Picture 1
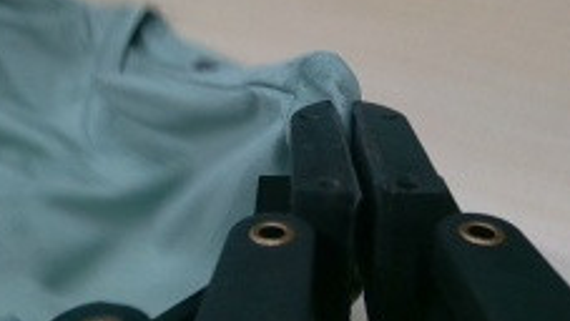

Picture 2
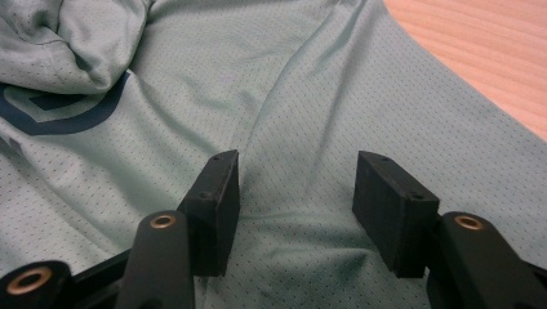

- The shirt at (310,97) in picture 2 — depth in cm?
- 13.0 centimetres.
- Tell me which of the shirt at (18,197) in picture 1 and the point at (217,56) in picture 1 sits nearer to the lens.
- The shirt at (18,197) in picture 1.
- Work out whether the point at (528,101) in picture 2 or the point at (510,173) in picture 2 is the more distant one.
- The point at (528,101) in picture 2.
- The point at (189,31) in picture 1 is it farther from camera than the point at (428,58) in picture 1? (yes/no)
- Yes.
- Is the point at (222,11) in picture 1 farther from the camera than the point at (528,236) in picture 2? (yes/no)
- Yes.
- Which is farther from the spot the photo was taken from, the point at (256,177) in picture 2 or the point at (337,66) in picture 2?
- The point at (337,66) in picture 2.
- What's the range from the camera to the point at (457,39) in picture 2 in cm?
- 15.4 centimetres.
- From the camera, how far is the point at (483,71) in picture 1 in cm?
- 25.5 centimetres.
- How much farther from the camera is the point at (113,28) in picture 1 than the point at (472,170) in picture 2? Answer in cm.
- 19.8 centimetres.
